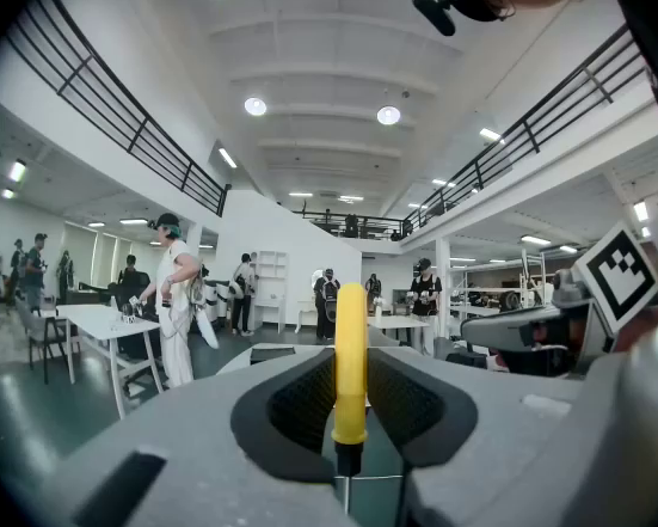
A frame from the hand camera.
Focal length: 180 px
the spot at pixel column 423, row 152 depth from viewpoint ... 5.09 metres
camera-to-spot at pixel column 239, row 140 distance ... 4.97 metres
point-to-point distance the spot at pixel column 358, row 116–the spot at pixel column 354, row 172 ... 2.82 metres
the spot at pixel column 373, row 110 camera range ... 4.46 metres
